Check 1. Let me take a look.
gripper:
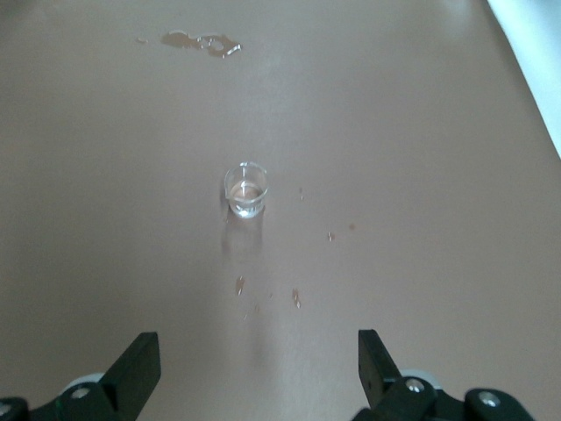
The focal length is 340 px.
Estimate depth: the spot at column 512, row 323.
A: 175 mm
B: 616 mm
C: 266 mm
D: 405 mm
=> D
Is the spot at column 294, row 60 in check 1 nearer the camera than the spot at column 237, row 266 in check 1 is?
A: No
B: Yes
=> A
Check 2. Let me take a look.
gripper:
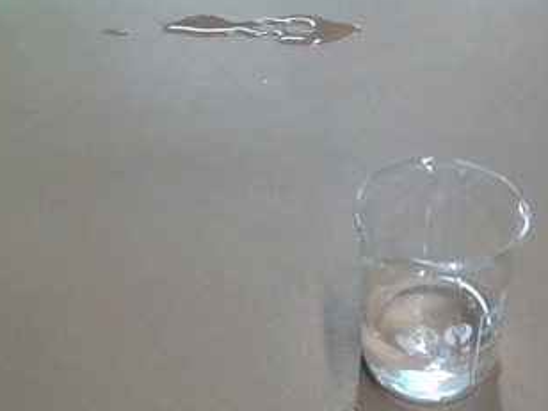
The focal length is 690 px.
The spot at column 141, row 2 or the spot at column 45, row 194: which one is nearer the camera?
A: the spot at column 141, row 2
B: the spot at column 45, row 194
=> B
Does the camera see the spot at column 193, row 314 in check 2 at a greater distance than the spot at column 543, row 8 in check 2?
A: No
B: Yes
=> A
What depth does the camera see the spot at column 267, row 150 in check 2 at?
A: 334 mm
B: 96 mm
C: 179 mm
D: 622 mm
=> A
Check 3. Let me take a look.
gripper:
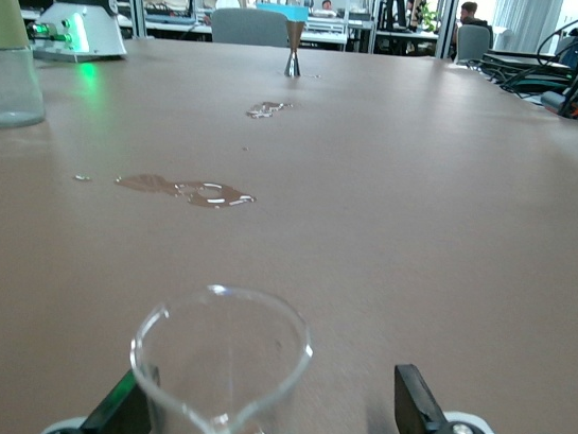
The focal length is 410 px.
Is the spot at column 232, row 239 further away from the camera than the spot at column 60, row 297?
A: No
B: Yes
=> B
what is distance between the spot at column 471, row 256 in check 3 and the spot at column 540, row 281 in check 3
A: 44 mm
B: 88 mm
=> A
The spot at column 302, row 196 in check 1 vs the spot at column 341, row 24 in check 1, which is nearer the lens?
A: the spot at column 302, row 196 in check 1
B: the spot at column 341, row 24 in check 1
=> A
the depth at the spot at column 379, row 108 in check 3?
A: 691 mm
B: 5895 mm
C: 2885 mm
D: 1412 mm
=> A
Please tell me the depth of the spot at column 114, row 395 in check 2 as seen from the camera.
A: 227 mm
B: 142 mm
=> A
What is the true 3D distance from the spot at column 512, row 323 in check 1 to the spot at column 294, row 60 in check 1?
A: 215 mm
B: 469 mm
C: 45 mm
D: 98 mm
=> B
